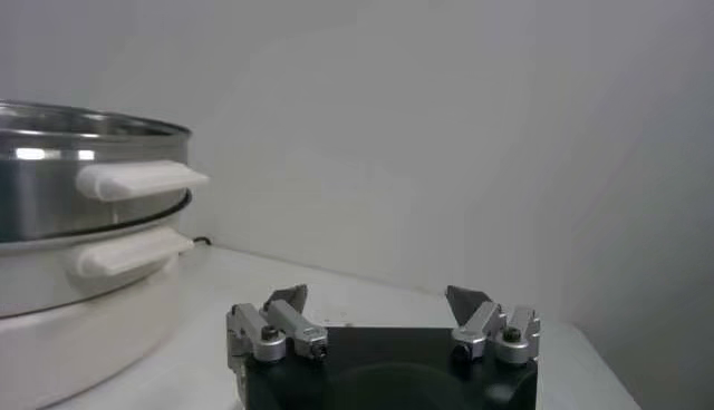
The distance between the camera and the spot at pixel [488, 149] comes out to 539 mm.
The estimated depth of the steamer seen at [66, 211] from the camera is 255 mm.
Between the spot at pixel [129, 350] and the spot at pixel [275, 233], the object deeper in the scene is the spot at pixel [275, 233].
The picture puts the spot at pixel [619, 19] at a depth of 473 mm.
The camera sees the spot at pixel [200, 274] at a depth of 556 mm.
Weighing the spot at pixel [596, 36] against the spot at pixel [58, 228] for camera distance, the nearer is the spot at pixel [58, 228].
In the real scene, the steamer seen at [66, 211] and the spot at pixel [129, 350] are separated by 154 mm, point to point.
